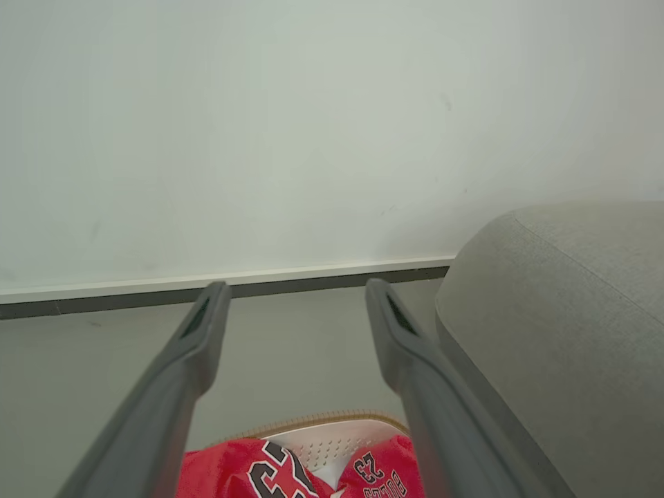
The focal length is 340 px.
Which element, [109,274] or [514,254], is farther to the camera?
[109,274]

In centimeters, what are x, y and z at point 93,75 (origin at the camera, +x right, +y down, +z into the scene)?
(-33.0, -24.4, 43.1)

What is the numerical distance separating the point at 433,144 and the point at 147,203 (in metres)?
0.555

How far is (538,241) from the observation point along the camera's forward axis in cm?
50.9

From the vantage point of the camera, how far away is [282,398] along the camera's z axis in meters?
0.571

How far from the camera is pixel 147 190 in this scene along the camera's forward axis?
544mm

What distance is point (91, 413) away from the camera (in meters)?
0.471

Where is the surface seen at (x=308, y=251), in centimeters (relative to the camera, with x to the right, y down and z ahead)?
(-5.3, 0.6, 74.7)

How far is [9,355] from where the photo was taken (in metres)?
0.507

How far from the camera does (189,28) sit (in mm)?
449

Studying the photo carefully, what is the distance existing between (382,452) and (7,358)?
63.9 centimetres

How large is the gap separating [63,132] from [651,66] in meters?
1.153

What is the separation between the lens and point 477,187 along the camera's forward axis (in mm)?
817

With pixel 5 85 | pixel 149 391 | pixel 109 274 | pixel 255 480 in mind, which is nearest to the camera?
pixel 149 391

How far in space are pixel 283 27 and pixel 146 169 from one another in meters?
0.303

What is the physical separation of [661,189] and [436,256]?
29.66 inches

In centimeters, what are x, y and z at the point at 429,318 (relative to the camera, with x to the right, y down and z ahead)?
(22.0, 15.9, 78.9)

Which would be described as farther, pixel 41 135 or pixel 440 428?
pixel 41 135

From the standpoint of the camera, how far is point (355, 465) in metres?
0.414

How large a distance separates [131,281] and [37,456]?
0.320 m

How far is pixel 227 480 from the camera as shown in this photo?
0.304m

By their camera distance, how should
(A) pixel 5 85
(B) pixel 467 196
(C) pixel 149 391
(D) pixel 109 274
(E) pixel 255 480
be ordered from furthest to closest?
(B) pixel 467 196 > (D) pixel 109 274 > (A) pixel 5 85 > (E) pixel 255 480 > (C) pixel 149 391

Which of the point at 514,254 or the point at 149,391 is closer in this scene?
the point at 149,391
